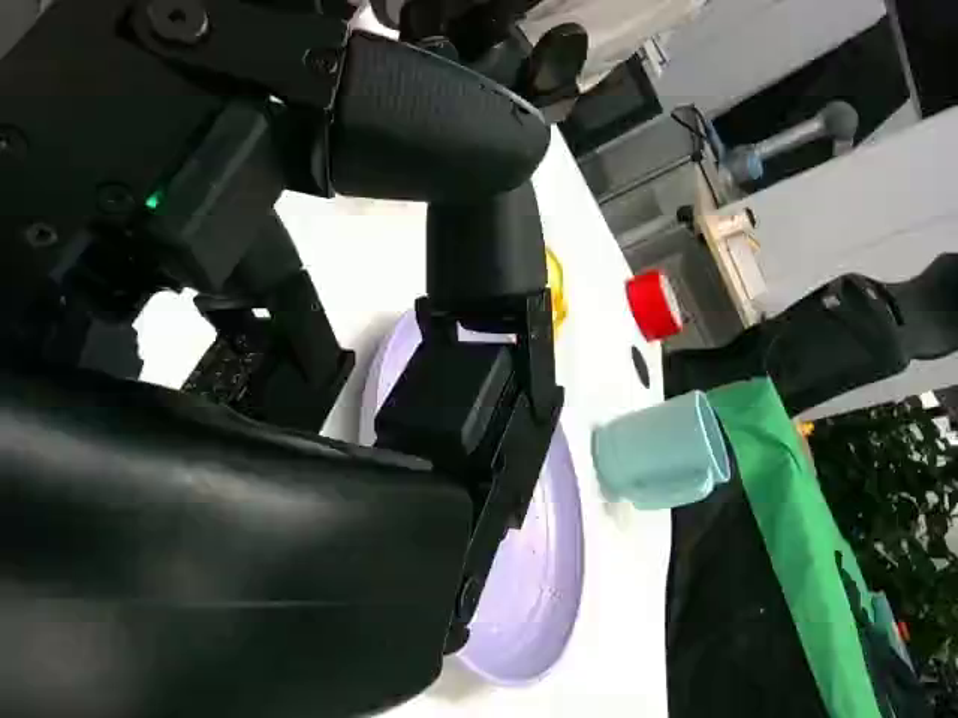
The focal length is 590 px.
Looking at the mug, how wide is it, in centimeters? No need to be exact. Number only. 11
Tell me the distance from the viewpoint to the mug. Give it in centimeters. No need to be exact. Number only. 46
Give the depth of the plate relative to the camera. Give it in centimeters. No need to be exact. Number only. 33
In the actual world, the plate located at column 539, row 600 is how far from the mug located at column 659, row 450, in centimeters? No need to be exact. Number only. 18
